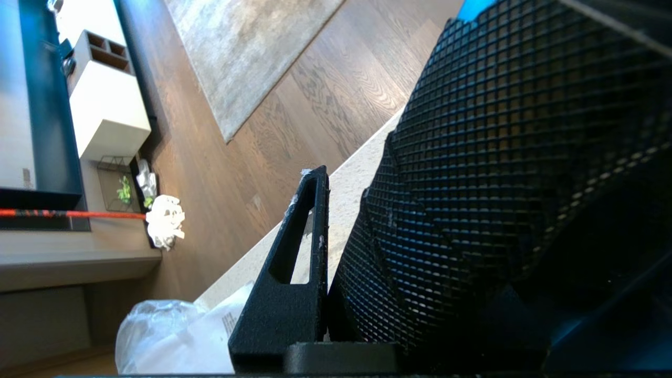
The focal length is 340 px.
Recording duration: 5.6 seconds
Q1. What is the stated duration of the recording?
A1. The stated duration of the recording is 5.6 seconds.

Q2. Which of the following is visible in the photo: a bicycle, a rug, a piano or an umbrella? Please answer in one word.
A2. Rug

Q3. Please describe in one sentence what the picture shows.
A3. The picture shows a tilted view of a room with a wooden floor, a pale rug and white furniture, with black mesh material and a black gripper part in the foreground.

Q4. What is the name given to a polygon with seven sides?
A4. A heptagon

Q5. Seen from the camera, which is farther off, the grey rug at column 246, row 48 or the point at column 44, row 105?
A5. The point at column 44, row 105.

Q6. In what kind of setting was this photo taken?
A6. Indoors, in a furnished room

